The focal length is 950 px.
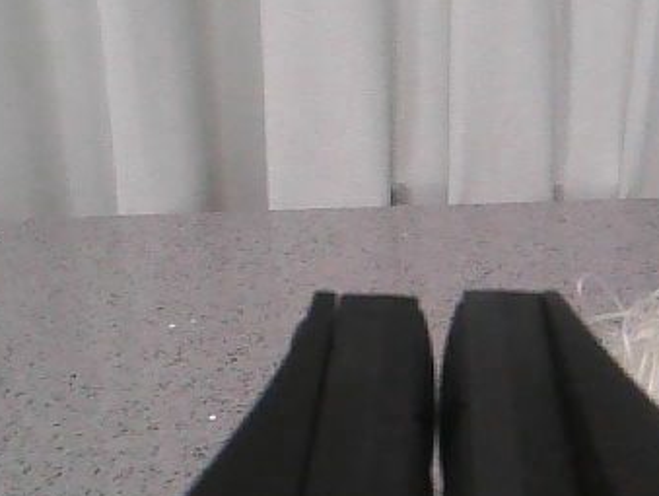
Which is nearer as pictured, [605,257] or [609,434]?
[609,434]

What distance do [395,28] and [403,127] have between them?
0.080 meters

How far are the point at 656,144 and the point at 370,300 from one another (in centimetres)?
65.8

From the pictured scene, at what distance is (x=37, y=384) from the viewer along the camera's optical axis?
0.539 m

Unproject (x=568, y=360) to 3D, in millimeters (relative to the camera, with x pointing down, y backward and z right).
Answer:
(12, -97, 24)

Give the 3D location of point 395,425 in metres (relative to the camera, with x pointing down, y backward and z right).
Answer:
(0.016, -0.090, 0.006)

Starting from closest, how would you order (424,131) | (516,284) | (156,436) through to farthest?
(156,436) → (516,284) → (424,131)

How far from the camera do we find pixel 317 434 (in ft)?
0.291

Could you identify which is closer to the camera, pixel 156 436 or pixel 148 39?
pixel 156 436

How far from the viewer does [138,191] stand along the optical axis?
76.7cm

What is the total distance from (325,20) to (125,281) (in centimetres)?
23.4

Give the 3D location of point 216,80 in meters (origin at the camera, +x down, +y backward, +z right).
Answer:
(-0.132, -0.759, -0.089)

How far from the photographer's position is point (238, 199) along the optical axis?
0.793 m

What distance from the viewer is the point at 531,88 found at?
0.714 metres

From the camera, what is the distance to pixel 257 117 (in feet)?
2.502

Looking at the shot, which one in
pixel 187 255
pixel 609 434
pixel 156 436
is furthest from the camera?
pixel 187 255

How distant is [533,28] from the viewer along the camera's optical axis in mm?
696

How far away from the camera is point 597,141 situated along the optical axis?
0.724 metres

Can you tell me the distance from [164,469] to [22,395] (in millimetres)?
111

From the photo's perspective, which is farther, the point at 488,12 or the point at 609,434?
the point at 488,12

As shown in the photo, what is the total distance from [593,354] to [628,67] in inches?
25.81

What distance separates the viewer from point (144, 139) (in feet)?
2.461
